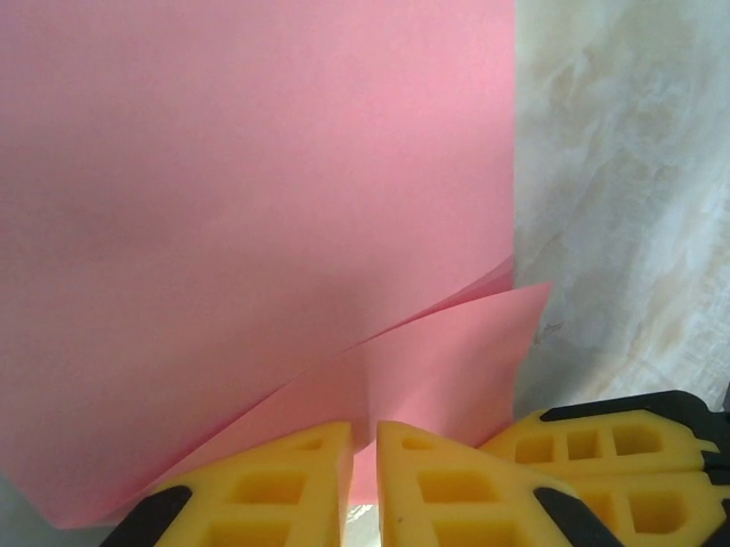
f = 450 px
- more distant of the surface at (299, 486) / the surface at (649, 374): surface at (649, 374)
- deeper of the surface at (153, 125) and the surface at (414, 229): surface at (414, 229)
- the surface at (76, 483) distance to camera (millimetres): 62
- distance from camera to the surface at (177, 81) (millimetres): 54
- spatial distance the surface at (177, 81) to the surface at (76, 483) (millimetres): 56
